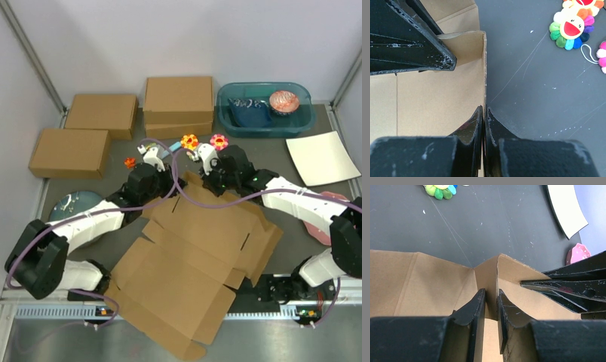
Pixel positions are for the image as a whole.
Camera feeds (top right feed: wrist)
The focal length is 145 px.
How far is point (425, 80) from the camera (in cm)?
22.9
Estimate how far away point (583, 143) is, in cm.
26.1
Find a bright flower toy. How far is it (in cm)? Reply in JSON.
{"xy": [571, 27], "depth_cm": 24.8}
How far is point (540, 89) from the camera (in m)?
0.263
